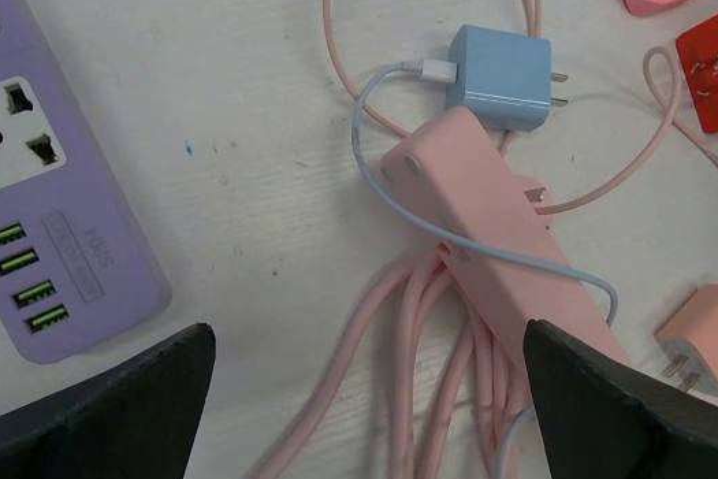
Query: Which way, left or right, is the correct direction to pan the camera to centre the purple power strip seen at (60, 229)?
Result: left
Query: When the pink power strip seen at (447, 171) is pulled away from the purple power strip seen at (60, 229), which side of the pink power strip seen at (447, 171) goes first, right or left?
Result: right
